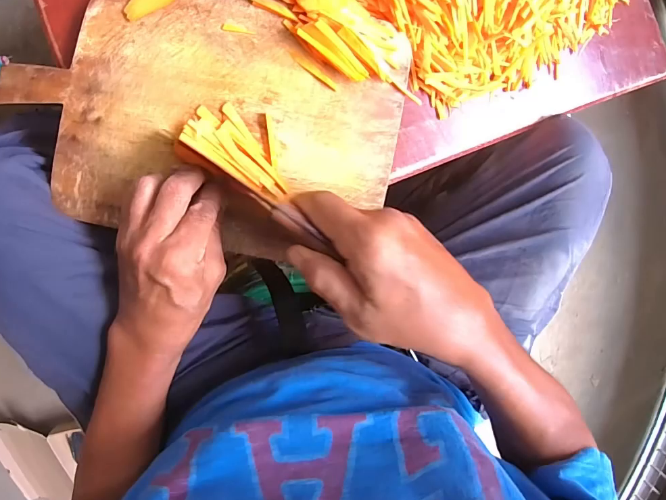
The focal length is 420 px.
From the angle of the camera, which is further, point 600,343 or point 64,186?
point 600,343

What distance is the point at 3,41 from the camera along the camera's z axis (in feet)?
1.952

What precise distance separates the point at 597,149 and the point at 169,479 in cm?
52.2

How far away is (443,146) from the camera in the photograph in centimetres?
40.6

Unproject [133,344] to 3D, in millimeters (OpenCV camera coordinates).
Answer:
(-152, 73, 287)

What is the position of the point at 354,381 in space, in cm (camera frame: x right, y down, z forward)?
(1.9, 10.2, 31.5)

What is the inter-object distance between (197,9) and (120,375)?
31.8 cm

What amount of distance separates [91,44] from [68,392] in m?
0.323

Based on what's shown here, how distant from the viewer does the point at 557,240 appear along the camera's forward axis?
39.8 cm

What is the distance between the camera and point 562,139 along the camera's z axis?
397mm

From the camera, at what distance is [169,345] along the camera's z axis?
0.294 meters

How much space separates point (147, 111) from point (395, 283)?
242 millimetres

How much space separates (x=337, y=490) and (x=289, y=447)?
47mm

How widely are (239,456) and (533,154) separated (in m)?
0.409

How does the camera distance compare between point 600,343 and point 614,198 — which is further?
point 600,343

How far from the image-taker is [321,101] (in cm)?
33.8

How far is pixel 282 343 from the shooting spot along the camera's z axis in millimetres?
381

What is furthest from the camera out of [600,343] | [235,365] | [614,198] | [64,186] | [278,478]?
[600,343]

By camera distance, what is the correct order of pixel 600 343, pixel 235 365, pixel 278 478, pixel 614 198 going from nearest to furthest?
1. pixel 278 478
2. pixel 235 365
3. pixel 614 198
4. pixel 600 343

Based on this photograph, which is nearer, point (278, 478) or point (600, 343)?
point (278, 478)

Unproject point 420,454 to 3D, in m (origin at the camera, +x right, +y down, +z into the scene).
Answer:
(0.062, 0.128, 0.240)

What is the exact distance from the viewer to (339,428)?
0.862 feet

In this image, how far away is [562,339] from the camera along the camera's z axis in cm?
107.5
